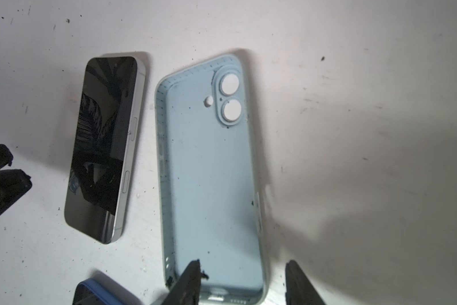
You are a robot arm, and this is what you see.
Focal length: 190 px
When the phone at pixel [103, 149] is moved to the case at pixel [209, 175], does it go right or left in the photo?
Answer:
right
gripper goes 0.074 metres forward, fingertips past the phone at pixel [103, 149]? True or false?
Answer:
False
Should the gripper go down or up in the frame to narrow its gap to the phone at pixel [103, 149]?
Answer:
up
